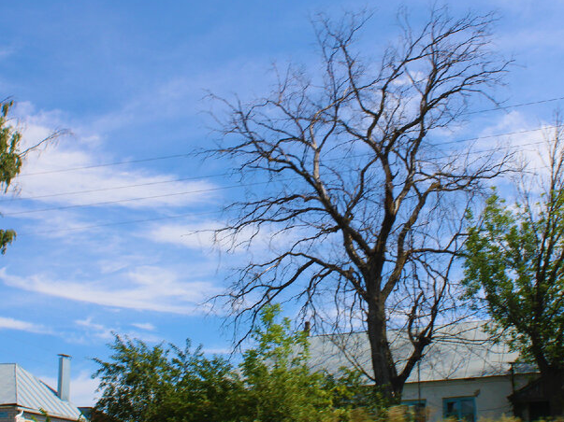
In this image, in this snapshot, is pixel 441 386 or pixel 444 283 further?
pixel 441 386

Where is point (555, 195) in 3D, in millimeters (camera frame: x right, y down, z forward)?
(9125, -510, 25035)

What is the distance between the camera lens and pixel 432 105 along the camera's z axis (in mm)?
24994

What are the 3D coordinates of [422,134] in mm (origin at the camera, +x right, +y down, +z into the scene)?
(4671, -2526, 25037)

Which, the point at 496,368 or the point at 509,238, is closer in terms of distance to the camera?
the point at 509,238

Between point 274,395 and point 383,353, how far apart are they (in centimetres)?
993

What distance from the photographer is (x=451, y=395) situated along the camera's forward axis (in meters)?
30.8

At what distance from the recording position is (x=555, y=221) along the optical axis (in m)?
24.9

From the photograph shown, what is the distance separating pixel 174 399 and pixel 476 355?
1905 cm

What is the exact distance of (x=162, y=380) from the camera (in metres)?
16.2

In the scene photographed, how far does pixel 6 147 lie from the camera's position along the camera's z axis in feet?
93.4

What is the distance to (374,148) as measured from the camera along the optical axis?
2544 centimetres

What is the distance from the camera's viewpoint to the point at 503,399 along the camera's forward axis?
29.6 m

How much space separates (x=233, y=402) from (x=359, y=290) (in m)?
9.98

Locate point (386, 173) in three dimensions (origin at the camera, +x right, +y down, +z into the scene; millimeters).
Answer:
(3499, -1255, 25113)

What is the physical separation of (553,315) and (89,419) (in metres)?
15.6

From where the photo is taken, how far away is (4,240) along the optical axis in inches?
1125

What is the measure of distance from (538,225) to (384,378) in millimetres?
7332

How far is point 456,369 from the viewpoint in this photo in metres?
31.5

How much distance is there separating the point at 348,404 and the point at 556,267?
9.55m
